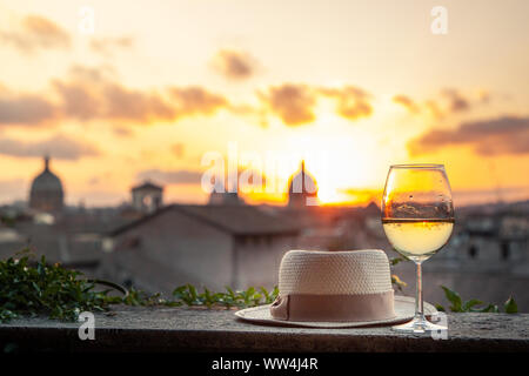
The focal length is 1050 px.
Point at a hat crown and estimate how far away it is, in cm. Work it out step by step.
Location: (335, 273)
Edge pixels: (279, 274), (389, 272)
Apparent size = √((389 − 279)² + (274 − 272)²) = 110 px
Real size ≈ 15.2 cm
Depth = focal length × real size / apparent size = 1050 × 15.2 / 110 = 145.1 cm
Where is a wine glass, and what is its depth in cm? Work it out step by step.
Location: (417, 222)
Edge pixels: (416, 165), (420, 331)
Apparent size = √((420 − 416)² + (331 − 165)²) = 166 px
Real size ≈ 22.3 cm
Depth = focal length × real size / apparent size = 1050 × 22.3 / 166 = 141.1 cm
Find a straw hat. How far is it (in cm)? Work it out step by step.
Location: (334, 291)
Edge pixels: (235, 313), (433, 306)
Apparent size = √((433 − 235)² + (313 − 306)²) = 198 px
Real size ≈ 27.2 cm
Depth = focal length × real size / apparent size = 1050 × 27.2 / 198 = 144.2 cm
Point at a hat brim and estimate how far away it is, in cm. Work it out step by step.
Location: (400, 316)
Edge pixels: (238, 316), (435, 311)
Apparent size = √((435 − 238)² + (316 − 311)²) = 197 px
Real size ≈ 28.3 cm
Depth = focal length × real size / apparent size = 1050 × 28.3 / 197 = 150.8 cm
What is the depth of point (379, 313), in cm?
145.3
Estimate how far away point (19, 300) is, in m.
1.654
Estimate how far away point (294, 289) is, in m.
1.453
